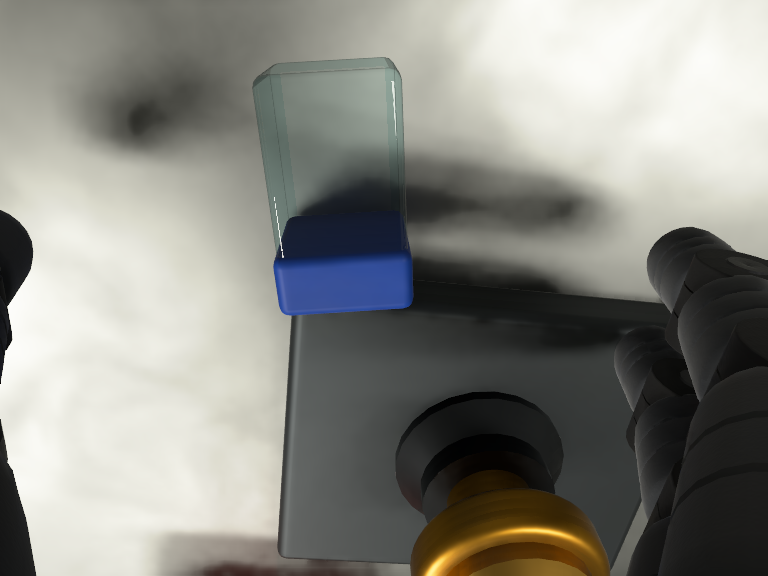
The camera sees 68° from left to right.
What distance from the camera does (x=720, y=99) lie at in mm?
176

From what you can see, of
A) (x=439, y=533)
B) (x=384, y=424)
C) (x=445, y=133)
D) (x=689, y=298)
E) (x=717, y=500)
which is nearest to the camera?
(x=717, y=500)

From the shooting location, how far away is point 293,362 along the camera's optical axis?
18.6cm

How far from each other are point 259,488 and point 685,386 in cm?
17.2

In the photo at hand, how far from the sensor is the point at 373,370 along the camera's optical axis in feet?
0.62

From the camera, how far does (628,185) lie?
0.19 meters

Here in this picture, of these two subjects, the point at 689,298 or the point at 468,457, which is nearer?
the point at 689,298

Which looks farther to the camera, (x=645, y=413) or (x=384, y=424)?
(x=384, y=424)

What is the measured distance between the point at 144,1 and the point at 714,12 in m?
0.16

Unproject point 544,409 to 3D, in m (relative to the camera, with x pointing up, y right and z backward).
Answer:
(-0.042, 0.056, -0.198)

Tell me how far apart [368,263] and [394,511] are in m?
0.11

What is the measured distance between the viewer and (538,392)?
0.20 metres

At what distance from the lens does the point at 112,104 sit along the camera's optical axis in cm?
16.9

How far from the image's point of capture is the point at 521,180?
184 millimetres

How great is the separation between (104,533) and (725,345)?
0.25m

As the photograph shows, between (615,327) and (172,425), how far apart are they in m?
0.17

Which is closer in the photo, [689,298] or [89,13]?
[689,298]

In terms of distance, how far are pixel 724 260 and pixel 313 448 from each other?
0.14 m

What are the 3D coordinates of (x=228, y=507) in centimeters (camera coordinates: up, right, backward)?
(-9.3, -6.6, -24.3)

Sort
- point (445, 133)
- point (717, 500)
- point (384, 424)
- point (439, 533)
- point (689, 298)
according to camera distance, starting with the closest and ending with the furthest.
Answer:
point (717, 500)
point (689, 298)
point (439, 533)
point (445, 133)
point (384, 424)

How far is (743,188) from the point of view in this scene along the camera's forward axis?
7.44 inches

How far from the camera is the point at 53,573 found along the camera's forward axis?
0.839 feet

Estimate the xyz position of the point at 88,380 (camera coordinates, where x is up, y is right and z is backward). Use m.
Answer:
(-0.034, -0.109, -0.211)
